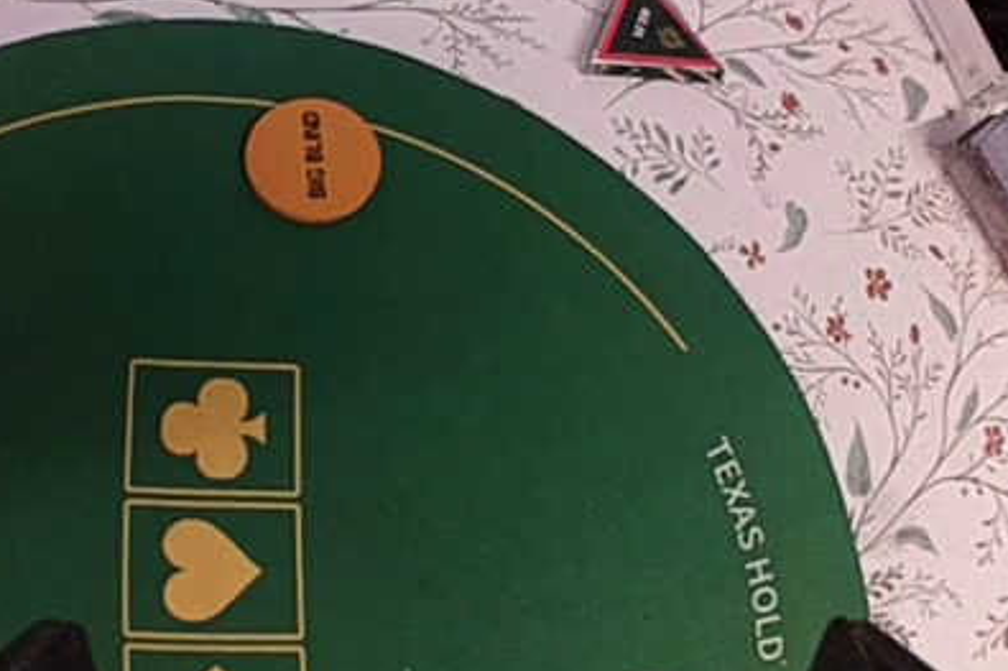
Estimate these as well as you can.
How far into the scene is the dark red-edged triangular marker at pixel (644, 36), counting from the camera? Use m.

The camera is 0.361 m from the dark red-edged triangular marker at pixel (644, 36).

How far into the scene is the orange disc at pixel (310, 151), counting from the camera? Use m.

The camera is 0.306 m from the orange disc at pixel (310, 151).

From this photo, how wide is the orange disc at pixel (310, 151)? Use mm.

About 48 mm across.

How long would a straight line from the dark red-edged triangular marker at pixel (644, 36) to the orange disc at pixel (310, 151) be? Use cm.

Straight line: 15.4 cm.

